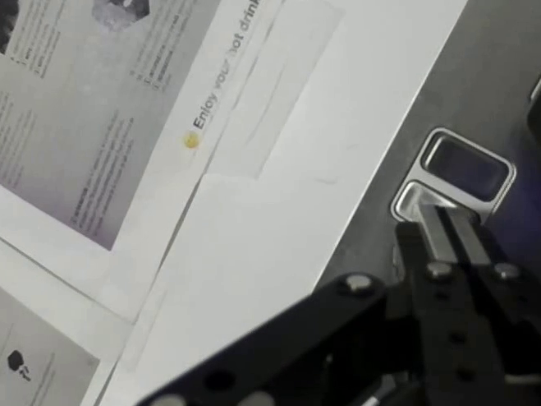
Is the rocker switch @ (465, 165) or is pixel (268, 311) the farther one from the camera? pixel (268, 311)
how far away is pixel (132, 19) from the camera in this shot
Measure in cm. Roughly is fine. 21
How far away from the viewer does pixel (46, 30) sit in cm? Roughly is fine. 22
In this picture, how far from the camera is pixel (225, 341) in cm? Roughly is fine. 21
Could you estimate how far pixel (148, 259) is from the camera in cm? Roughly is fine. 22
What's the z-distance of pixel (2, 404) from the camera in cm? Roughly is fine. 26
